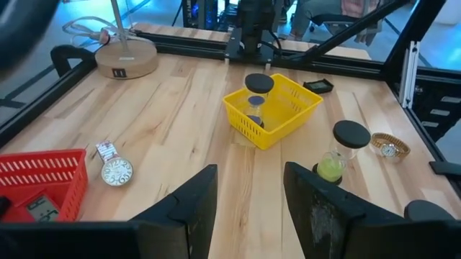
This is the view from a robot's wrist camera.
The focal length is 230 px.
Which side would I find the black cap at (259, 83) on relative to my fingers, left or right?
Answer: right
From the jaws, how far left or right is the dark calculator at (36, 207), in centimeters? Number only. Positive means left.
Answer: +25.5
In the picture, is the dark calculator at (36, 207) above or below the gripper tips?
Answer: Below
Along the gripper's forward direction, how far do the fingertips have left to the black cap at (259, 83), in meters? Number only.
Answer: 0.274
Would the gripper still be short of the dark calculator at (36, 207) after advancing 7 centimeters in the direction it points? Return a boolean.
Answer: True
